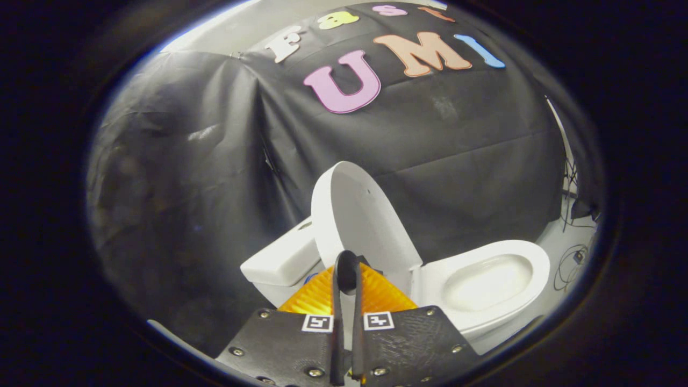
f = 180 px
Q: How far does the camera sit from the tank at (x=279, y=258) (centimetres)? Round it.
A: 19 centimetres
Q: Who is nearer to the camera, the spot at (x=343, y=121) or the spot at (x=236, y=246)?
A: the spot at (x=236, y=246)
Q: Distance from camera to the spot at (x=388, y=101): does it exceed 100 centimetres? True or false?
A: false
Q: If you measured straight from the spot at (x=236, y=246) to the tank at (x=279, y=258) with a ruler, what would you get (centimetres)? Round it.
A: 39 centimetres
Q: Looking from the camera, how much further away is the spot at (x=472, y=229) than the spot at (x=253, y=237) (centimetres)? Round it.
A: 14 centimetres
